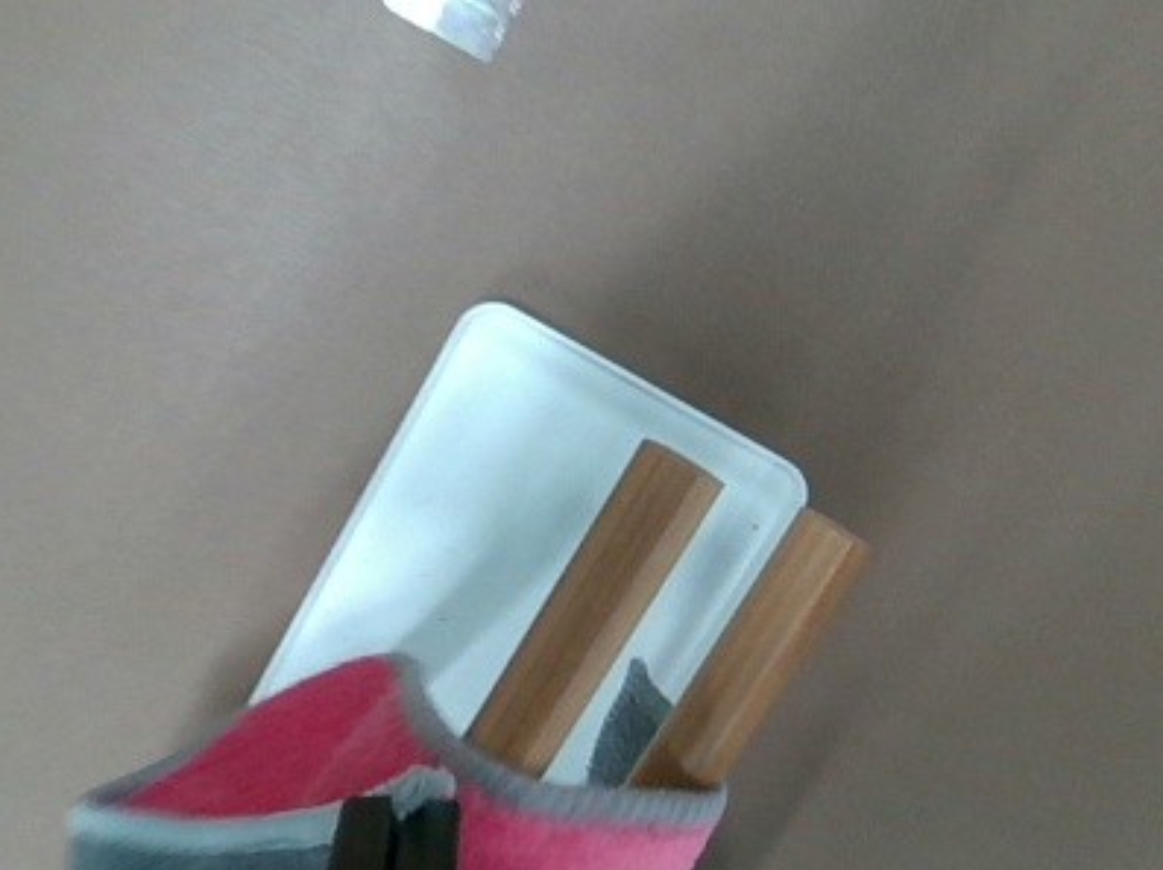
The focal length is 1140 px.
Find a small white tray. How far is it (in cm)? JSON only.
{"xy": [508, 452], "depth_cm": 30.5}
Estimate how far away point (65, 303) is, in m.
0.301
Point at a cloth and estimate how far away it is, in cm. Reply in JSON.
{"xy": [215, 833], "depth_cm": 16.8}
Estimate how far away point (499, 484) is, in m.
0.306
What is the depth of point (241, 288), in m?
0.300
